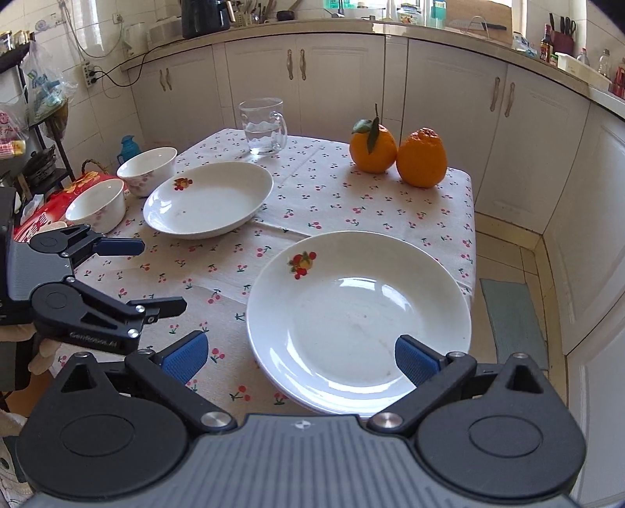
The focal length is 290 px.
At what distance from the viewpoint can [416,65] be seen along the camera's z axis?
2.712ft

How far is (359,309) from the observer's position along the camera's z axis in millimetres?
259

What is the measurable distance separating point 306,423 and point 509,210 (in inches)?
53.51

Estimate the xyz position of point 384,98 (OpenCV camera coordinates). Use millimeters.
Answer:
(321, -673, 981)

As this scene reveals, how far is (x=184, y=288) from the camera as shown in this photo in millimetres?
291

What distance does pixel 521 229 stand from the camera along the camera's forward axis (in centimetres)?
104.4

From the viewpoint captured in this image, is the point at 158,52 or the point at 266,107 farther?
the point at 158,52

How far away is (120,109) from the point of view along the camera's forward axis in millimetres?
1410

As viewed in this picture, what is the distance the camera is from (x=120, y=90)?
1328 mm

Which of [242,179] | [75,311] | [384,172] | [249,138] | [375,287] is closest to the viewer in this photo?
[75,311]

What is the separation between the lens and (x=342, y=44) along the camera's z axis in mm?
881

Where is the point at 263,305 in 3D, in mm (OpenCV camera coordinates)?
(-34, 31, 240)

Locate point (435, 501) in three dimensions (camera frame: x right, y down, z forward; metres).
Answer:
(0.022, 0.039, 0.033)

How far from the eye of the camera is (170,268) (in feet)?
1.023

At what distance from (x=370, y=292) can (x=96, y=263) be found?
0.351 m

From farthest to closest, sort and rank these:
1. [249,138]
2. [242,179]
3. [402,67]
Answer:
1. [402,67]
2. [249,138]
3. [242,179]

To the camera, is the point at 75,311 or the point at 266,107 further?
the point at 266,107

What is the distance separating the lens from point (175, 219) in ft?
1.216

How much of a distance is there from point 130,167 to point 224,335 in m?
0.382

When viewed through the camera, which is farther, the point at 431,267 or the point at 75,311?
the point at 431,267

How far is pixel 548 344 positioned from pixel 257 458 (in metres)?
1.149

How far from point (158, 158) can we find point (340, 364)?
46.1 centimetres

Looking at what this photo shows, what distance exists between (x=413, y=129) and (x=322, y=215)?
3.006 feet
